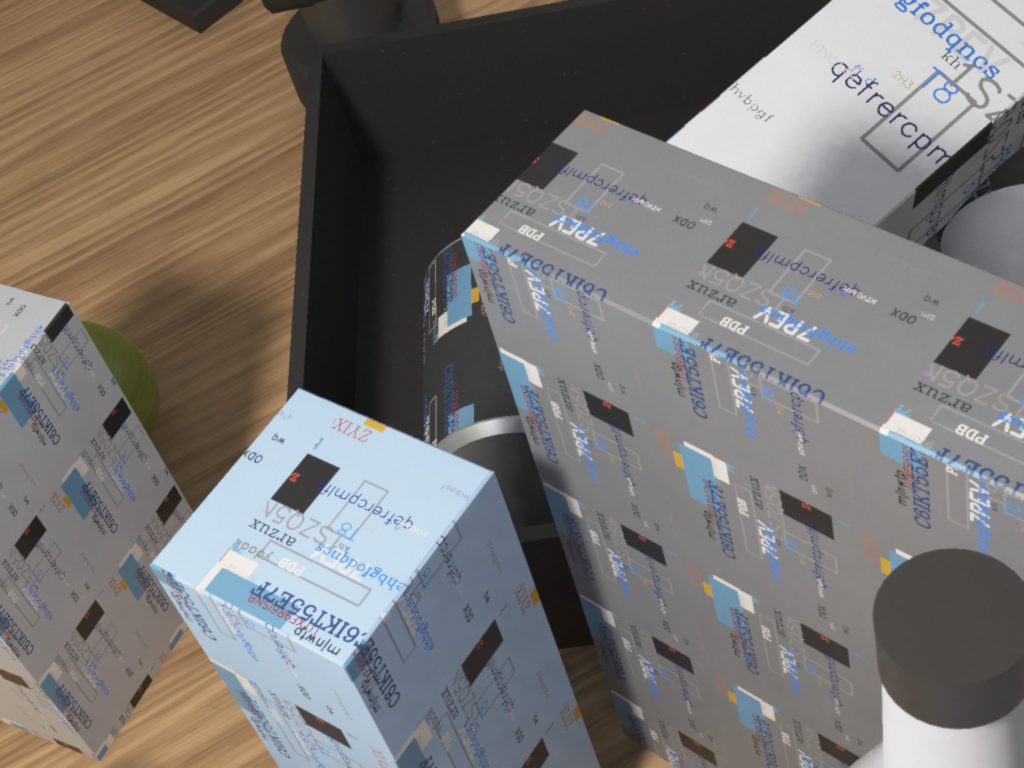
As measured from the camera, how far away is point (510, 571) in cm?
52.8

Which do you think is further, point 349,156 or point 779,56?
point 349,156

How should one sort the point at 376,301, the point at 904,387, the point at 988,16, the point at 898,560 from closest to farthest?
the point at 904,387
the point at 898,560
the point at 988,16
the point at 376,301

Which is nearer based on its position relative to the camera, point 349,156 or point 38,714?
point 38,714

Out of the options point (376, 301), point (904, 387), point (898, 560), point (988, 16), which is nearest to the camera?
point (904, 387)

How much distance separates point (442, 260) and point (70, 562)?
0.651 feet

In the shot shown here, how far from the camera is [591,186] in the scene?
0.474 meters

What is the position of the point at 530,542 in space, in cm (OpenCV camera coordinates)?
(0.7, 5.7, 65.3)

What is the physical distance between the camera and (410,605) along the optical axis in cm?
48.6

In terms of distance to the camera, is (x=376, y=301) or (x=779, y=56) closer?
(x=779, y=56)

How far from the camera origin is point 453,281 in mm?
745

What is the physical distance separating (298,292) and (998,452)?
16.26 inches

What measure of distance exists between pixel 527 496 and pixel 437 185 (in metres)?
0.222

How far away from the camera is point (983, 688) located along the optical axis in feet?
1.097

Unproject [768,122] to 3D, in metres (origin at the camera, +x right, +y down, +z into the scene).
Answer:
(0.095, -0.097, 0.671)

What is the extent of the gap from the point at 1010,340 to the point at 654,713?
26.6cm

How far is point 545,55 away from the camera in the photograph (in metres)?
0.857

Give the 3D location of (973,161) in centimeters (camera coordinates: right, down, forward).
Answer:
(17.3, -8.3, 68.0)

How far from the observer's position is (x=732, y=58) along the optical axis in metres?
0.862

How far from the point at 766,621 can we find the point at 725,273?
12.3 cm

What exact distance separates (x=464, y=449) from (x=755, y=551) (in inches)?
8.69

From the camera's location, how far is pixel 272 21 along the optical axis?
1001 millimetres

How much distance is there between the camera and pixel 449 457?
506mm
